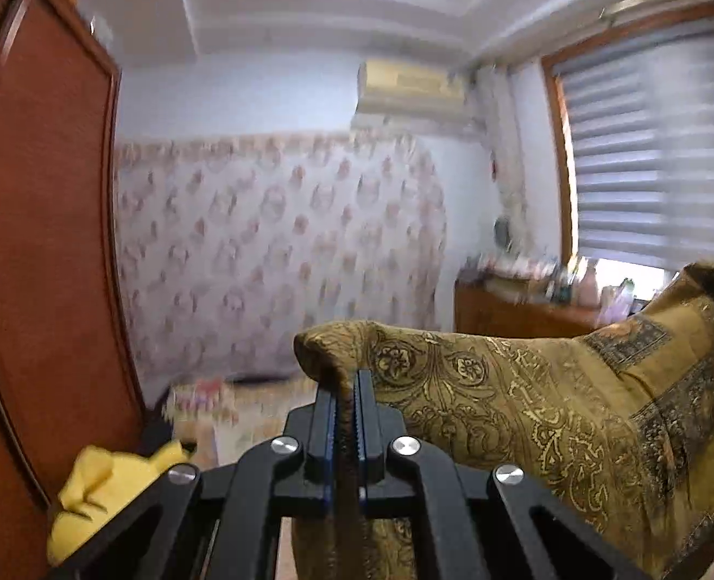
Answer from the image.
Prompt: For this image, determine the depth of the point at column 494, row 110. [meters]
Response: 2.02 metres

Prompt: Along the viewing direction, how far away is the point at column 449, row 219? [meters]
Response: 2.40 metres

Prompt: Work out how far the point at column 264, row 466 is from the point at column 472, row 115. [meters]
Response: 2.62 metres

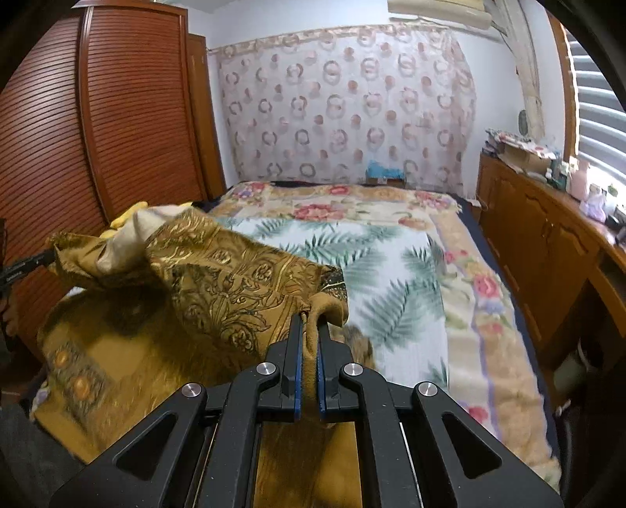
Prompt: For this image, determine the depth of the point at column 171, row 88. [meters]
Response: 0.93 metres

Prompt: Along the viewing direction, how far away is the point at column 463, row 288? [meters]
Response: 0.63 metres

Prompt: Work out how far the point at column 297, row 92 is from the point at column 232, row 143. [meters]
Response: 0.83 metres

